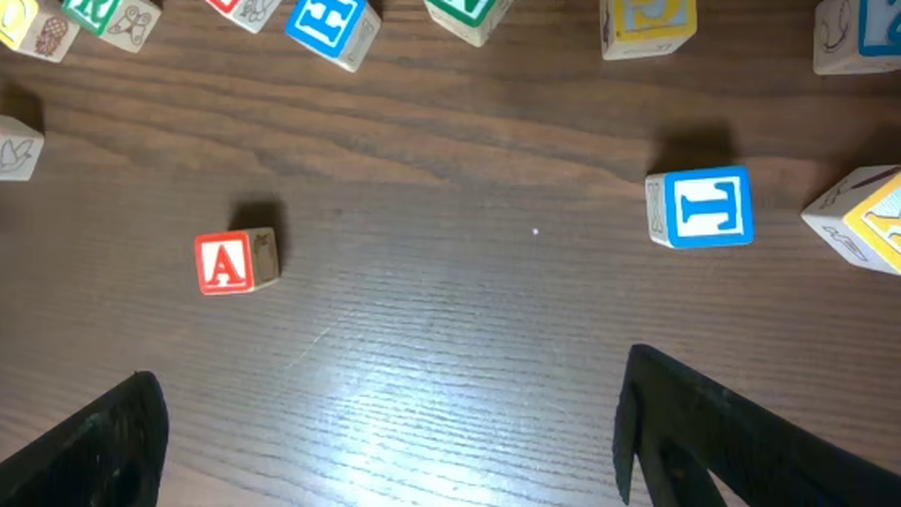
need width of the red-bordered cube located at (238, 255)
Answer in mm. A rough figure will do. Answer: 39
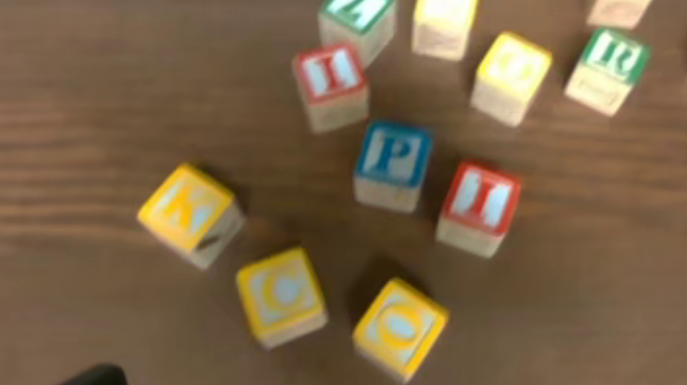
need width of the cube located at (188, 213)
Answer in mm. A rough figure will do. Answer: 39
